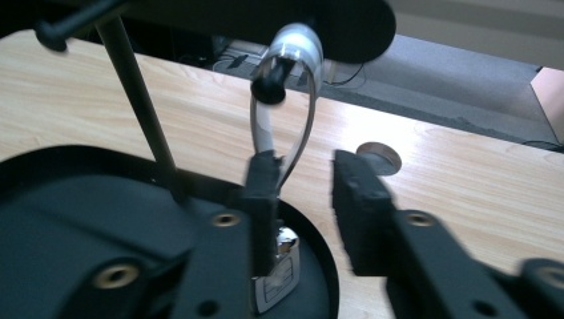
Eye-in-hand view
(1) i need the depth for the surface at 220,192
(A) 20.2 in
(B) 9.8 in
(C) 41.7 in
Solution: B
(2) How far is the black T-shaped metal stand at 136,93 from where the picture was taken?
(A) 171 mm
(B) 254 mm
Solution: A
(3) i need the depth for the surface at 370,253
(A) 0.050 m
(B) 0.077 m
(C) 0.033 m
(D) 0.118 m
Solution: B
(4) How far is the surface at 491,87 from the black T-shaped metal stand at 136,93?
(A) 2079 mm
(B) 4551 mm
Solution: A
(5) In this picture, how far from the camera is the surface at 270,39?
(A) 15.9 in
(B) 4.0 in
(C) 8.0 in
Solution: B
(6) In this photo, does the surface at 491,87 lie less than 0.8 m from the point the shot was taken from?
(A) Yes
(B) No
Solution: B
